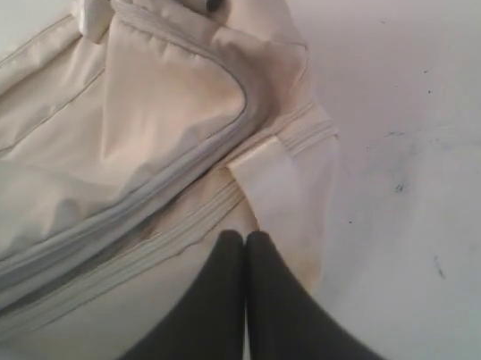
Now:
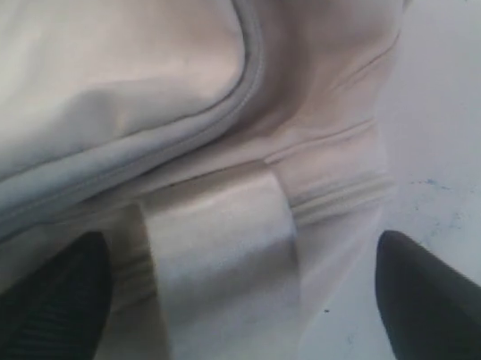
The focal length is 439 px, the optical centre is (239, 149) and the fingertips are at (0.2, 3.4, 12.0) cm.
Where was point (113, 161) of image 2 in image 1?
[204, 148]
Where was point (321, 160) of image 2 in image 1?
[293, 125]
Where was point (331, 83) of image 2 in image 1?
[288, 93]
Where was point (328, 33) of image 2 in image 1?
[278, 73]
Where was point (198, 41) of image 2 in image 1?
[223, 95]
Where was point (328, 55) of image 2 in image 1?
[283, 83]
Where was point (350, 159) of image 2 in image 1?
[306, 118]
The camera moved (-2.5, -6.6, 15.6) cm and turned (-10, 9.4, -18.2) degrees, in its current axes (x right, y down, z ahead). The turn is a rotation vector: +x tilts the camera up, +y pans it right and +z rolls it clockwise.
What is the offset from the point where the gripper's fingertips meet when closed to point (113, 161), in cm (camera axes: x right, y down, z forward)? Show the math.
Same point in image 1: (204, 148)
Lens distortion: small
With the camera's turn undone = (204, 148) rotated by (10, -9.4, 18.2) degrees = (144, 47)
Disparity in y = 47 − 161 = -114 px
Pixels from centre = 47 − 149 = -102 px
Depth = (focal length × move down − pixels from centre × move ahead) ÷ disparity = (439 × (-6.6) − (-102) × 15.6) ÷ (-114) = (-2897.4 − (-1591.2)) ÷ (-114) = -1306.2 ÷ (-114) = 11.5 cm
Right of the camera = (x − centre x) × depth ÷ focal length = (113 − 239) × 11.5 ÷ 439 = -3.3 cm
Down from the camera = (y − centre y) × depth ÷ focal length = (161 − 149) × 11.5 ÷ 439 = 0.3 cm
Offset = (right, down, depth) − fingertips = (-3.3, 0.3, 11.5) − (0.2, 3.4, 12.0) = (-3.5, -3.1, -0.5) cm
Between the fingers? no
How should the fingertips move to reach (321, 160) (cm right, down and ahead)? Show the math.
Same point in image 1: (293, 125)
Lens distortion: small
With the camera's turn undone = (293, 125) rotated by (10, -9.4, 18.2) degrees = (239, 55)
Disparity in y = 55 − 160 = -105 px
Pixels from centre = 55 − 149 = -94 px
Depth = (focal length × move down − pixels from centre × move ahead) ÷ disparity = (439 × (-6.6) − (-94) × 15.6) ÷ (-105) = (-2897.4 − (-1466.4)) ÷ (-105) = -1431 ÷ (-105) = 13.6 cm
Right of the camera = (x − centre x) × depth ÷ focal length = (321 − 239) × 13.6 ÷ 439 = 2.5 cm
Down from the camera = (y − centre y) × depth ÷ focal length = (160 − 149) × 13.6 ÷ 439 = 0.3 cm
Offset = (right, down, depth) − fingertips = (2.5, 0.3, 13.6) − (0.2, 3.4, 12.0) = (2.3, -3.1, 1.6) cm
Between the fingers? no
